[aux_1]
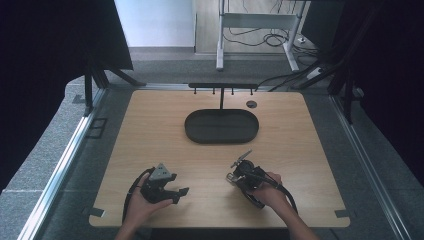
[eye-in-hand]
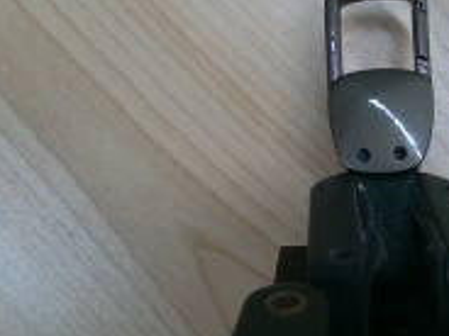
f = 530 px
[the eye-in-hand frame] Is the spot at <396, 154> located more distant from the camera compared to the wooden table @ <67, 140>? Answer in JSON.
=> {"result": false}
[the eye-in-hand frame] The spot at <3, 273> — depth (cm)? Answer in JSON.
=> {"result_cm": 13.1}
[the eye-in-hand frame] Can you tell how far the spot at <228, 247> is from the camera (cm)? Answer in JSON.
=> {"result_cm": 12.2}
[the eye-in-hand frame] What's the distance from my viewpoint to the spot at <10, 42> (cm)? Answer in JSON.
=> {"result_cm": 13.4}
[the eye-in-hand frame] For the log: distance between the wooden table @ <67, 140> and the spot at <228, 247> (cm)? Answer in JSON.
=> {"result_cm": 4.4}
